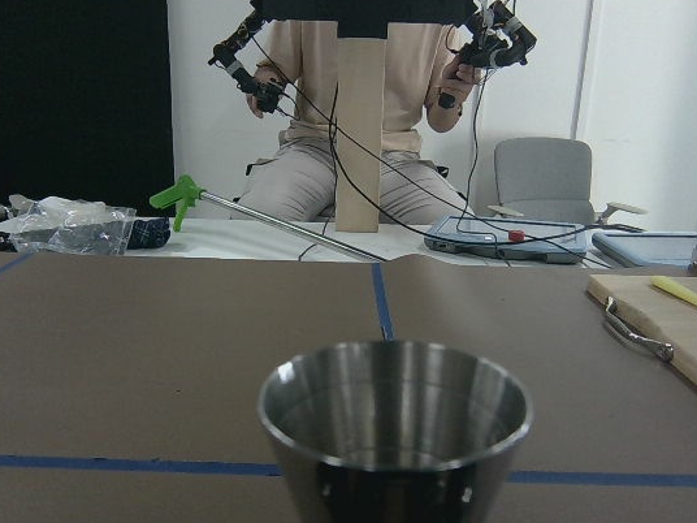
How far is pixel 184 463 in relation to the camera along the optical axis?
1.053 ft

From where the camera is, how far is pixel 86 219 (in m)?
1.056

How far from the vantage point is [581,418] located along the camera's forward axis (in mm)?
378

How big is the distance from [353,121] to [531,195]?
4.671 ft

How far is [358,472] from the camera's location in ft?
0.571

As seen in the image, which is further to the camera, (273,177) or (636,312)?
(273,177)

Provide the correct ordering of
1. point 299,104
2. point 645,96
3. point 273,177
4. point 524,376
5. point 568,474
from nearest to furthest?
point 568,474 → point 524,376 → point 273,177 → point 299,104 → point 645,96

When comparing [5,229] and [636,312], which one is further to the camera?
[5,229]

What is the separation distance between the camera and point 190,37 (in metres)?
2.381

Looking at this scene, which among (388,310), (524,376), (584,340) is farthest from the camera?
(388,310)

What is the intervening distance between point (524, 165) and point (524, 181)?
0.062 meters

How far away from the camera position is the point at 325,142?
1.706 m

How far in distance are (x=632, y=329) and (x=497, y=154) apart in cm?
200.5

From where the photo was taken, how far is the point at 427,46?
1652 mm

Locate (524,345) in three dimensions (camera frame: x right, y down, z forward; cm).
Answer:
(14.0, 6.7, 48.4)

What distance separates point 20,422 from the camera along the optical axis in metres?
0.356

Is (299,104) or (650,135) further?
(650,135)

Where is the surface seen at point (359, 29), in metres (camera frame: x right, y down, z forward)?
(0.022, -0.460, 1.203)

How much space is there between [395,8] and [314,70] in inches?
21.06

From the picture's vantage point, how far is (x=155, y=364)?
1.419 feet

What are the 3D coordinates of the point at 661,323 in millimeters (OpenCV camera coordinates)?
(253, 50, 493)

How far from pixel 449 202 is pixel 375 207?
0.882ft

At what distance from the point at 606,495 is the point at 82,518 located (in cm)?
25.6
